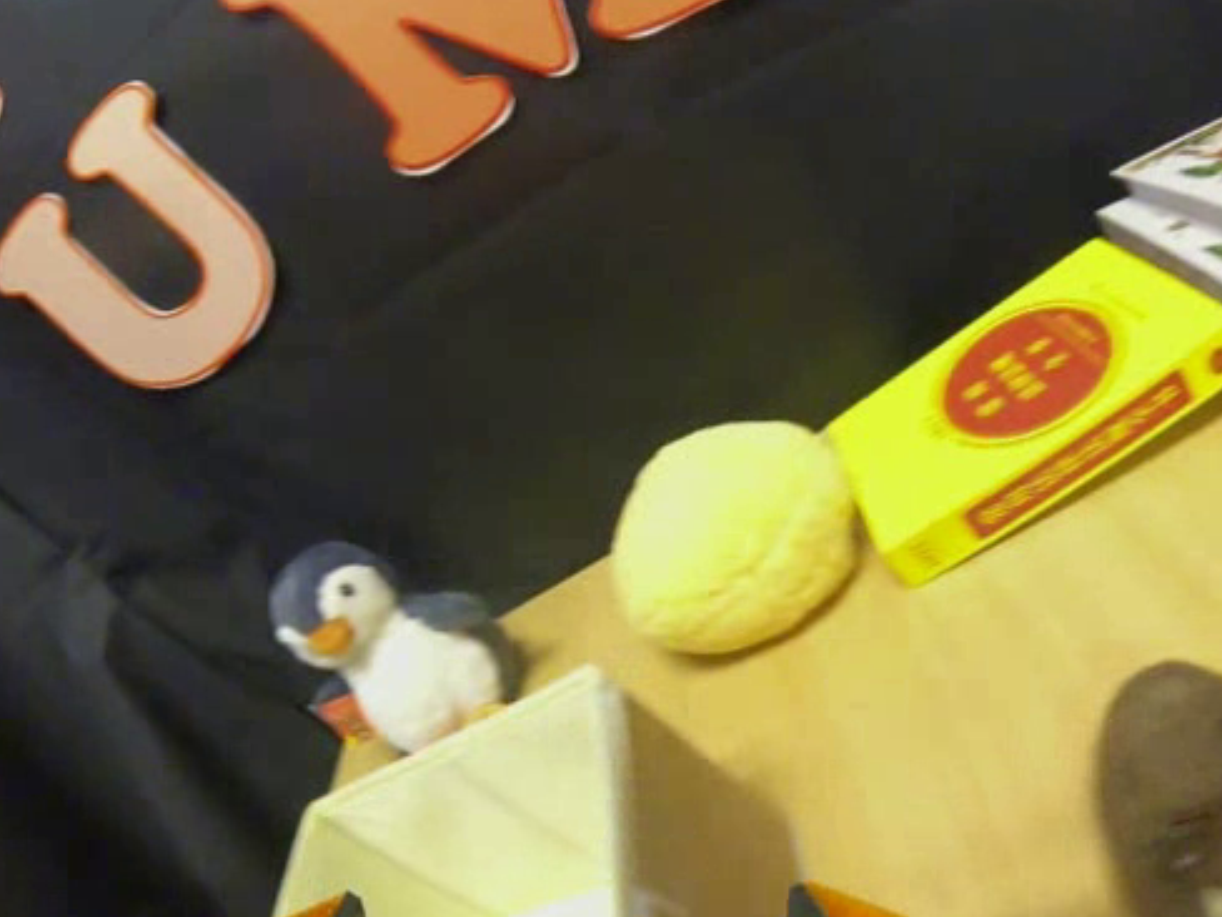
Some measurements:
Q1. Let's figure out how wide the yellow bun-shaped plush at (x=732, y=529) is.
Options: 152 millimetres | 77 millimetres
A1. 152 millimetres

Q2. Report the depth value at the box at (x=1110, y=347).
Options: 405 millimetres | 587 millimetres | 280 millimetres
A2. 405 millimetres

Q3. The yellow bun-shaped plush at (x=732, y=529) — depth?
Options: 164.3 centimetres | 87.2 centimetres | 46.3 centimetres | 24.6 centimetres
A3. 46.3 centimetres

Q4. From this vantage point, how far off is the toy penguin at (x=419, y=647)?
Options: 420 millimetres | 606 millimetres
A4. 606 millimetres

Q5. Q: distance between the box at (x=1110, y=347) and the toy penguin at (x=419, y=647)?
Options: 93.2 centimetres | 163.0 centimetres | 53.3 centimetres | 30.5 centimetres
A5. 53.3 centimetres

